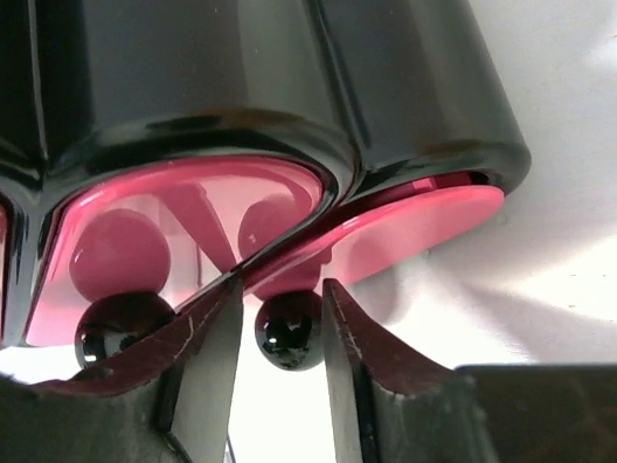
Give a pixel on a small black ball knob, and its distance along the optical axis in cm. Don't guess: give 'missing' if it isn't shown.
(291, 327), 15.6 centimetres

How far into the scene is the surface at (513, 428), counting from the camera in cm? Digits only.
3.1

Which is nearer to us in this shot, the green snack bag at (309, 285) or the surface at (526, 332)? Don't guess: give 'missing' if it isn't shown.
missing

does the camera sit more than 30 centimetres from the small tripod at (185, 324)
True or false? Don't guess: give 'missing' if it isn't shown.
missing

